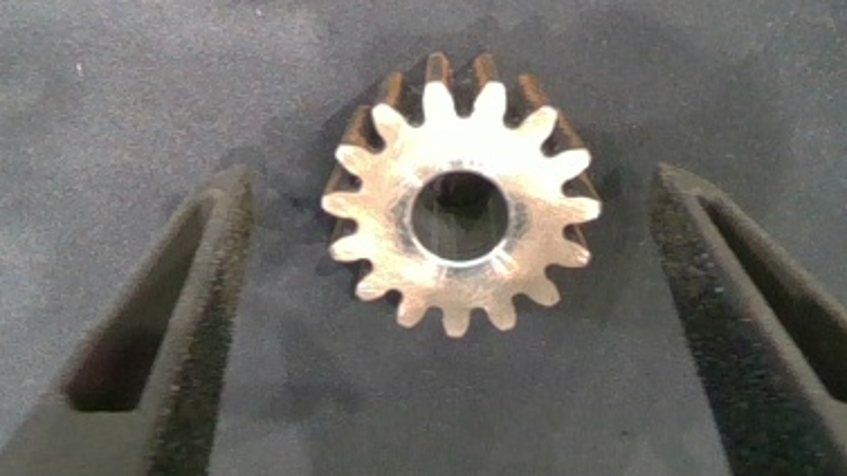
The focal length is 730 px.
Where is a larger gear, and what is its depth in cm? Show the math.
Pixel: (454, 207)
Opposite edges: (380, 101), (534, 302)
Apparent span = sqrt((534 - 380)**2 + (302 - 101)**2) = 253 px
Physical span ~ 4.0 cm
Distance = focal length * physical span / apparent span = 730 * 4.0 / 253 = 11.5 cm
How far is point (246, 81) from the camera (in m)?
0.13
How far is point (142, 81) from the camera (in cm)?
13.3
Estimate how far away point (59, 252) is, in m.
0.15
